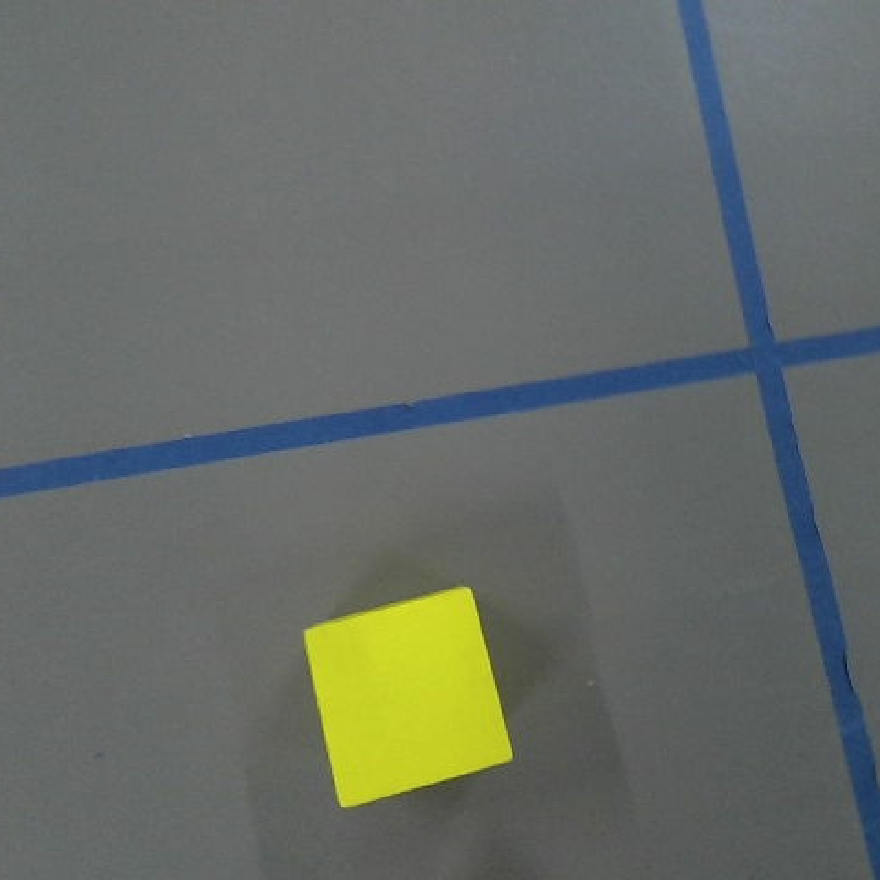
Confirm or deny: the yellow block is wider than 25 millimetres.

Yes.

